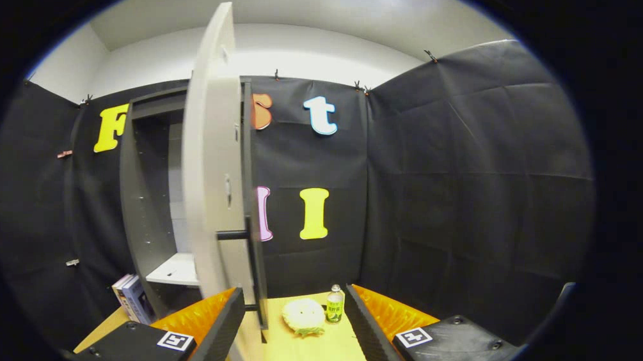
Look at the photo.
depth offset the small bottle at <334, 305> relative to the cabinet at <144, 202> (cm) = 15.7
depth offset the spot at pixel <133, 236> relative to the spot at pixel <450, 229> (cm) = -35.6
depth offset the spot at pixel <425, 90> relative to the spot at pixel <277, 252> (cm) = -18.2
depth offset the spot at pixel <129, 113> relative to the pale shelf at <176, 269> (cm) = -10.1
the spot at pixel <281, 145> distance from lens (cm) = 105.5
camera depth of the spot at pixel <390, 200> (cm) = 110.0
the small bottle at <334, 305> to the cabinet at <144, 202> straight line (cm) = 77.5
